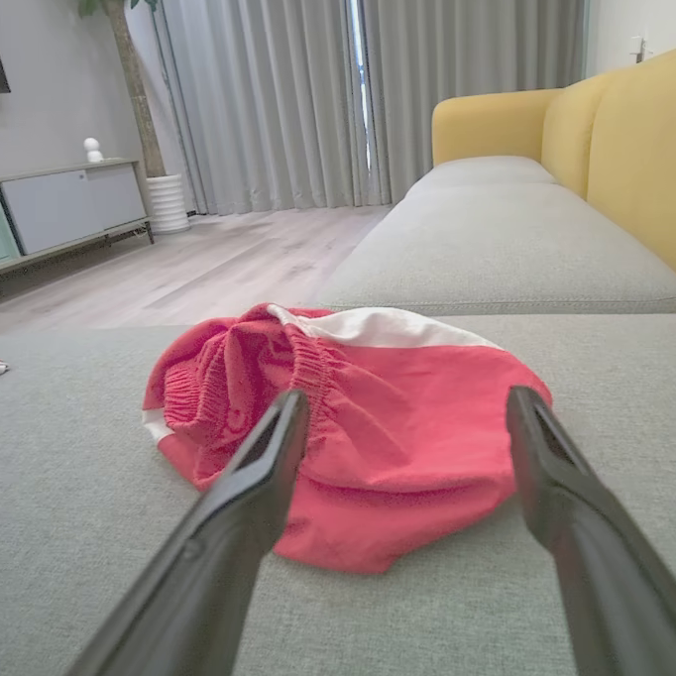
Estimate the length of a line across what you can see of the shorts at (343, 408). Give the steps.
True span ≈ 13.4 cm
Edge pixels: (289, 558), (380, 308)
Apparent span = √((380 − 289)² + (558 − 308)²) = 266 px
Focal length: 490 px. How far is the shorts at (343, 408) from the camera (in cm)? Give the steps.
Depth = focal length × true span ÷ apparent span = 490 × 13.4 ÷ 266 = 24.7 cm
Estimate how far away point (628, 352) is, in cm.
38.4
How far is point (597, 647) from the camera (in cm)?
6.2
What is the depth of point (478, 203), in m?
1.171
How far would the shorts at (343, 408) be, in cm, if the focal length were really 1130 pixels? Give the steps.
Depth = focal length × true span ÷ apparent span = 1130 × 13.4 ÷ 266 = 56.9 cm
